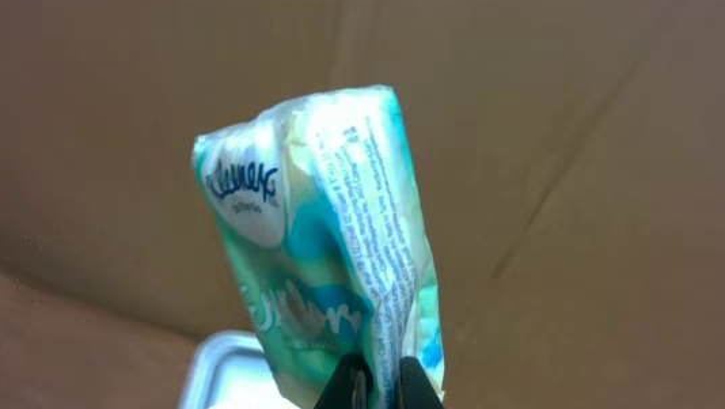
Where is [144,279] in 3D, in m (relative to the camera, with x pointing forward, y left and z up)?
(0.383, 0.186, -0.064)

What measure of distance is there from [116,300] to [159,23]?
271mm

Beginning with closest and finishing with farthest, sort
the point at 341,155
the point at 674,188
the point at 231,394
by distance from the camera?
1. the point at 341,155
2. the point at 674,188
3. the point at 231,394

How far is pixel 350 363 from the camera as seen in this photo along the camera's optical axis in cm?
8.6

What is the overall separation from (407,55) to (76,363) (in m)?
0.359

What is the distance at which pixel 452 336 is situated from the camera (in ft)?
1.115

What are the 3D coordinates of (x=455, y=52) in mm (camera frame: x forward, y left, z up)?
(224, -48, 77)

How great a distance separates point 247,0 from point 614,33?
18.2cm

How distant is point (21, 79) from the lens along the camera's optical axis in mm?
295

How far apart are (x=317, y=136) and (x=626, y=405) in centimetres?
39.2

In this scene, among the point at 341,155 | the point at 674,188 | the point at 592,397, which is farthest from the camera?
the point at 592,397

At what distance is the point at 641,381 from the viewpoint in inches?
12.85

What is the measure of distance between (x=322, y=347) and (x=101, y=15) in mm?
254

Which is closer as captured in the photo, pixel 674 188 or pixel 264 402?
pixel 674 188

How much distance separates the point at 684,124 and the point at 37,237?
0.475 meters

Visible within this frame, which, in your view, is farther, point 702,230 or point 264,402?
point 264,402

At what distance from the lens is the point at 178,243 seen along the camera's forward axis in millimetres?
349

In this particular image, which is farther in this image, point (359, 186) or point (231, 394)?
point (231, 394)

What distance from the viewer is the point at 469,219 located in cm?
27.8

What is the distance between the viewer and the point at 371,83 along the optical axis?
0.243 m

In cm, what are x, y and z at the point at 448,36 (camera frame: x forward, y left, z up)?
(22.0, -4.3, 8.4)

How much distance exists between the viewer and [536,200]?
0.260 metres

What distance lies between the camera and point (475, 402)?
381 mm
